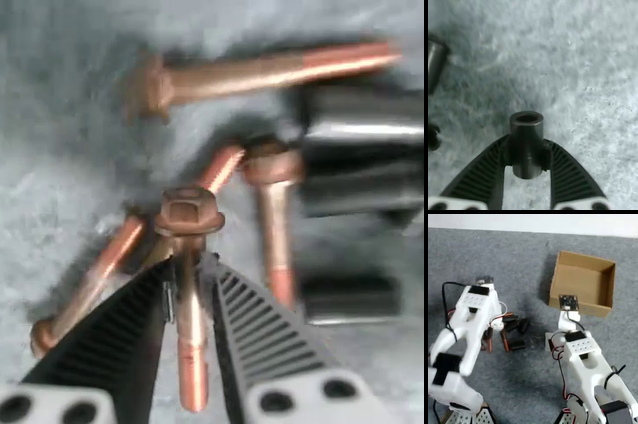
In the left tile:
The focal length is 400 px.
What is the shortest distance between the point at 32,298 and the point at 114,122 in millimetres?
86

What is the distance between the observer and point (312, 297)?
0.500 feet

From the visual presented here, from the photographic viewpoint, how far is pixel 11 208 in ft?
0.476

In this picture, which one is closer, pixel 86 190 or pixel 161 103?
pixel 161 103

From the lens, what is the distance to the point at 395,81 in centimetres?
12.0

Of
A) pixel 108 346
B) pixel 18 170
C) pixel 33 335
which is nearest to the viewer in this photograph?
pixel 108 346

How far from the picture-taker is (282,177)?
0.125m

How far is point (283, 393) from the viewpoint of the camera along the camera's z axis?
76 mm

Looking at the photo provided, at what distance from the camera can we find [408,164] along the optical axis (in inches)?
4.99

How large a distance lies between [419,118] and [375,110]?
1.3 cm

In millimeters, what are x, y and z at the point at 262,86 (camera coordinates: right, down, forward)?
(15, -37, 117)

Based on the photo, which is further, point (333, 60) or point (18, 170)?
point (18, 170)

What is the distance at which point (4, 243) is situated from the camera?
6.01 inches

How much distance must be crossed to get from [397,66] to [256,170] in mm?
51

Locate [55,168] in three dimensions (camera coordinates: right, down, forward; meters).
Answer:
(-0.054, -0.015, 0.137)

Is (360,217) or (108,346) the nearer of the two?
(108,346)

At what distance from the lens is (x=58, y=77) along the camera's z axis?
0.399ft

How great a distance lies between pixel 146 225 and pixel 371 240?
83 mm

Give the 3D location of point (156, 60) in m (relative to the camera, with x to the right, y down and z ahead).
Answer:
(-0.016, -0.045, 0.118)

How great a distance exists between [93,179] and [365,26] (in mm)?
97

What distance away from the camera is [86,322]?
100mm

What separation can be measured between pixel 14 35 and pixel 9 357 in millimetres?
141

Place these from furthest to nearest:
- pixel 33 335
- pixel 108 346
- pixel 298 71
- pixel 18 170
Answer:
1. pixel 33 335
2. pixel 18 170
3. pixel 298 71
4. pixel 108 346
